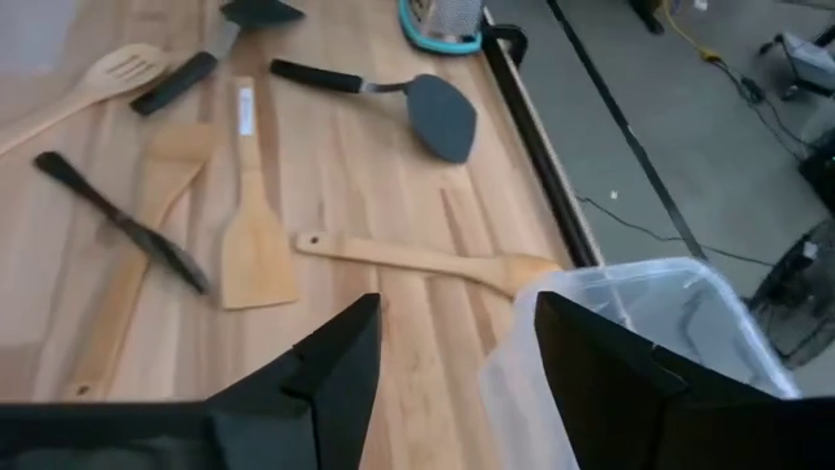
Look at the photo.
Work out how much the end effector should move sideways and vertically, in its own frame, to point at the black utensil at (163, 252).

It's 24.7 centimeters left and 9.2 centimeters down.

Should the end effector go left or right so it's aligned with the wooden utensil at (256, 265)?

Left, as far as I can tell.

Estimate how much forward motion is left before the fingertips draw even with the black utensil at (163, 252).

About 25.2 centimeters.

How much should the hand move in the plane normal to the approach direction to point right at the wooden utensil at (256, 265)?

You'd move 17.1 centimeters left and 11.2 centimeters down.

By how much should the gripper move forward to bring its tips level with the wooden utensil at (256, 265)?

Still 26.7 centimeters.

